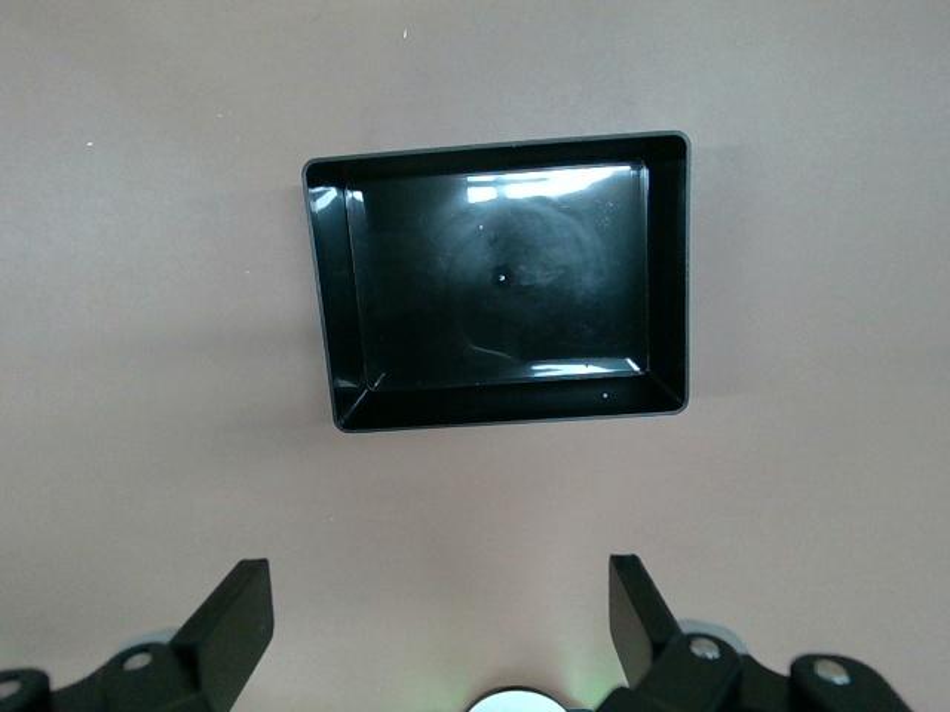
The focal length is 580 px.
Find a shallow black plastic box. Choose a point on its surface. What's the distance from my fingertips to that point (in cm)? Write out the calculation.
Where the fingertips would meet: at (440, 567), depth: about 16.4 cm
Shallow black plastic box: at (502, 282), depth: about 59.2 cm
Forward = object depth - fingertip depth = 59.2 - 16.4 = 42.8 cm
Right of the fingertips: about 3.5 cm
Down from the fingertips: about -13.8 cm
Total distance = sqrt(forward^2 + right^2 + down^2) = sqrt(42.8^2 + 3.5^2 + (-13.8)^2) = 45.1 cm
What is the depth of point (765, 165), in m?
0.56
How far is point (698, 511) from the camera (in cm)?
64.1
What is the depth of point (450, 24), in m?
0.54
